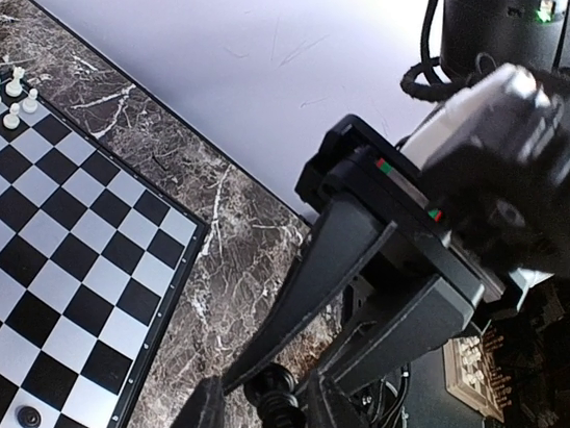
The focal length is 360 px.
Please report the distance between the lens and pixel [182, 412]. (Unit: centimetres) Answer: 7.1 centimetres
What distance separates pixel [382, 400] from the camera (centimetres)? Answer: 42.5 centimetres
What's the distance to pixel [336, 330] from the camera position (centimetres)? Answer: 45.1 centimetres
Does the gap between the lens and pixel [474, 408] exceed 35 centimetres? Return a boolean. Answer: True
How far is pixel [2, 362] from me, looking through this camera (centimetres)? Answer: 16.4 centimetres
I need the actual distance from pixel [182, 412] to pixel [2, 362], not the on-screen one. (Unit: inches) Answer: 7.4 inches
